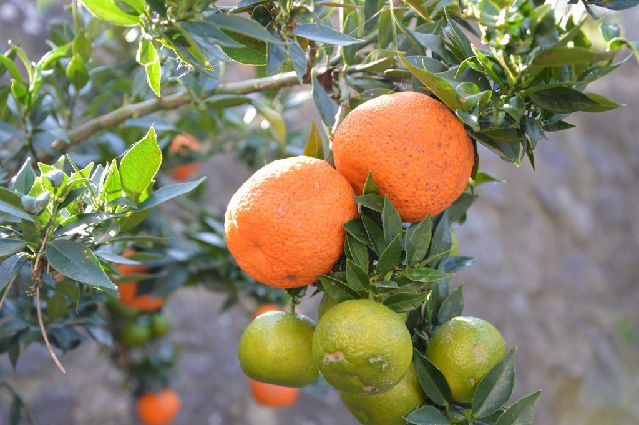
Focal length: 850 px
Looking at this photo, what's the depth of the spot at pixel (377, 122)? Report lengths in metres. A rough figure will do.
~0.34m.
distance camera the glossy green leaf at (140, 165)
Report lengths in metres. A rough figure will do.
~0.36m.
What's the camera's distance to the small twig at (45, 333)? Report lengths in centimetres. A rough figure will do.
~36cm.
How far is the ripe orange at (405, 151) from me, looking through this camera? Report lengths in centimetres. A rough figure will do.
~33cm.
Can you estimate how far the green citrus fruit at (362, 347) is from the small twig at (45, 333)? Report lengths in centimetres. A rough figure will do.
~14cm.
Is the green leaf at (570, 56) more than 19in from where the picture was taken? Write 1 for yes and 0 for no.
0
